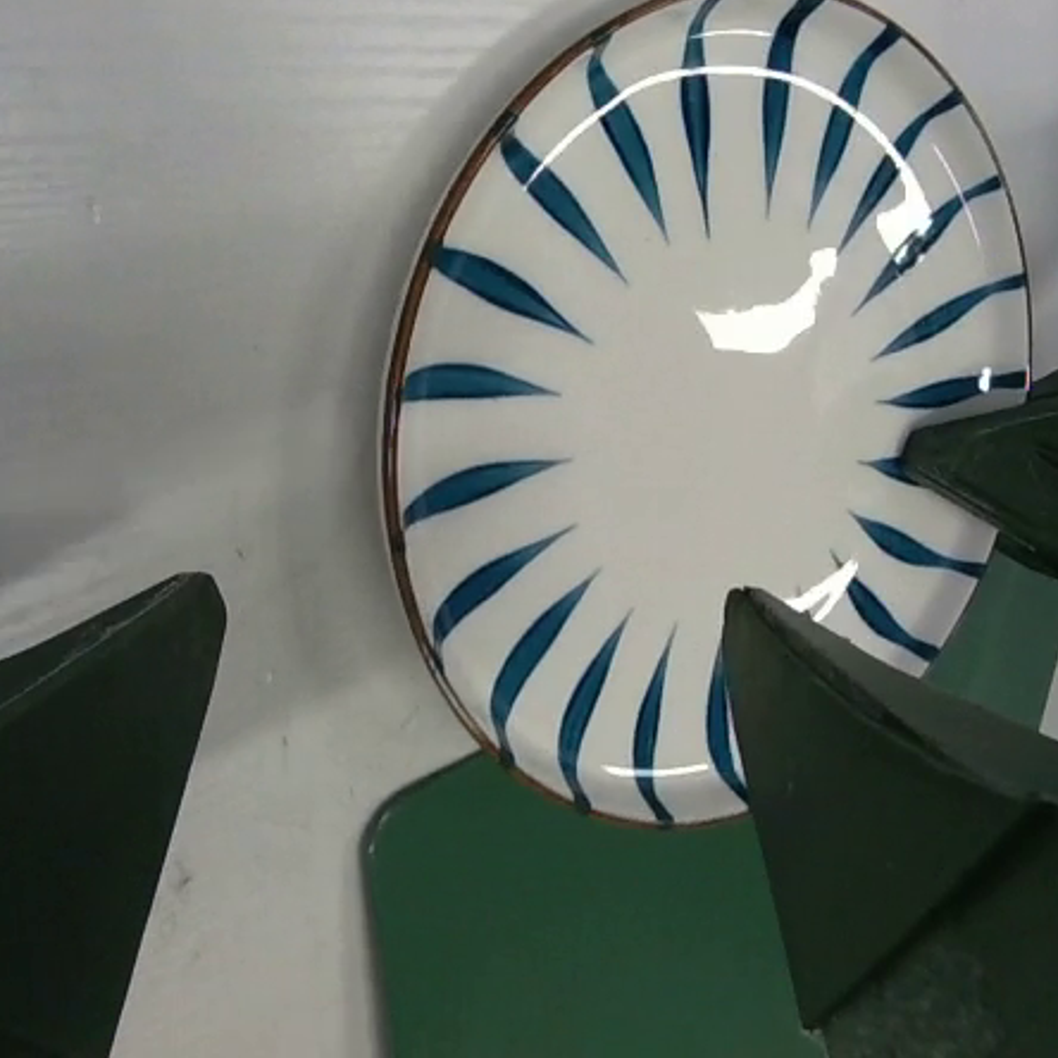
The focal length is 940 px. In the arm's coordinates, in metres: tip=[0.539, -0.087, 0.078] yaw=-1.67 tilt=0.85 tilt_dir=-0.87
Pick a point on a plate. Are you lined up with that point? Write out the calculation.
Plate: pixel (708, 368)
Where the gripper would land if it went straight down: (307, 510)
Error right in the picture ≈ 0.102 m
Error up in the picture ≈ 0.021 m
Picture right, in the arm's axes = (cos(yaw), sin(yaw)) = (cos(-1.67), sin(-1.67)) = (-0.099, -0.995)
Picture up, in the arm's axes = (-sin(yaw), cos(yaw)) = (0.995, -0.099)
Move = error right × picture right + error up × picture up = 0.102 × (-0.099, -0.995) + 0.021 × (0.995, -0.099) = (0.011, -0.104) m
New position = tip + move = (0.539, -0.087) + (0.011, -0.104) = (0.550, -0.191) m
Length of the move = √(0.011² + (-0.104)²) = 0.105 m
Lined up (within 0.02 m)? 0.105 ≥ 0.02, so no
